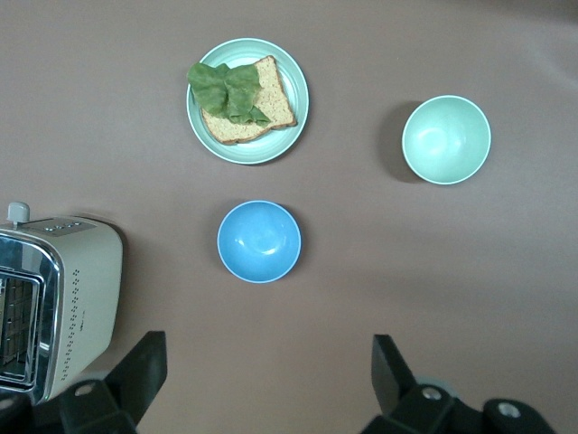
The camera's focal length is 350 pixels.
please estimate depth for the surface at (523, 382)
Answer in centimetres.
62.5 cm

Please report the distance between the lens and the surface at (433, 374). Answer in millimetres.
630 mm

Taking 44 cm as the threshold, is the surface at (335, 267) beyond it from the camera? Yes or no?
yes

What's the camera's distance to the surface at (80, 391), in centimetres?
10.4 cm

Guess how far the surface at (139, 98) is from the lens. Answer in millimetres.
595 mm

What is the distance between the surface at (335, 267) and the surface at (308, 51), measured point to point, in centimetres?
36.8 cm

